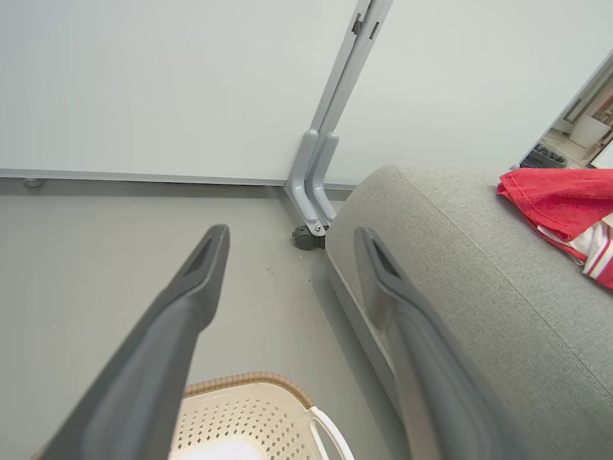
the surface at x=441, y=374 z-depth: 63 millimeters
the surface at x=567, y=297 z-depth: 372 millimeters
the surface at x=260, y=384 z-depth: 373 millimeters
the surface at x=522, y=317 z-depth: 367 millimeters
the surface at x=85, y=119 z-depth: 541 millimeters
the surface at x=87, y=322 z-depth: 481 millimeters
